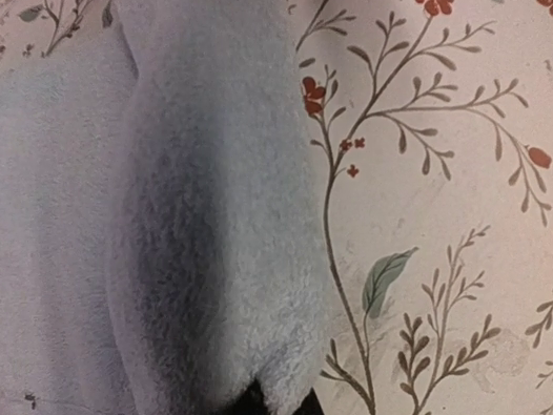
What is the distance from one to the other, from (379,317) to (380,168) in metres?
0.050

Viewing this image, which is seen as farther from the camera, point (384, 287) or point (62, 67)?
point (62, 67)

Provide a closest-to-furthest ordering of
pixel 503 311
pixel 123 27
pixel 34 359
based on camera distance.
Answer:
pixel 503 311 < pixel 34 359 < pixel 123 27

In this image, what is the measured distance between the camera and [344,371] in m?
0.109

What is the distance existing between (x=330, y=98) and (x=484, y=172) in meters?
0.061

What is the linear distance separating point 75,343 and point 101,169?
0.237ft

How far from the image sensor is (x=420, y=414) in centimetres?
10.1

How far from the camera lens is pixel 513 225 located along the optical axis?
0.106 metres

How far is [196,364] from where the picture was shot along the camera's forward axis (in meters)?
0.094

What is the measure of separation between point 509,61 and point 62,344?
8.57 inches

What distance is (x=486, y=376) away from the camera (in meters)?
0.098

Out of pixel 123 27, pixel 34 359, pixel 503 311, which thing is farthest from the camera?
pixel 123 27

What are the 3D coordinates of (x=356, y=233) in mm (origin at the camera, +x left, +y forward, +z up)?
(-27, 116, -9)

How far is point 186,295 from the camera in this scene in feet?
0.325

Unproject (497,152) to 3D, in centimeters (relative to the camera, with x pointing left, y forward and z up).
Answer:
(-7.9, 11.1, 2.0)

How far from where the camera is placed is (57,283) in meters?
0.130

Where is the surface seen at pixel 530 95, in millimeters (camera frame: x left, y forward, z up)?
(-99, 111, 45)

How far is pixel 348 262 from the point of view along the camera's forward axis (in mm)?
115

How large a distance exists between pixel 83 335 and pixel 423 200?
0.455 feet

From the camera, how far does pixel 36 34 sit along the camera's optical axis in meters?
0.172

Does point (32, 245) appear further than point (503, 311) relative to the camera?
Yes
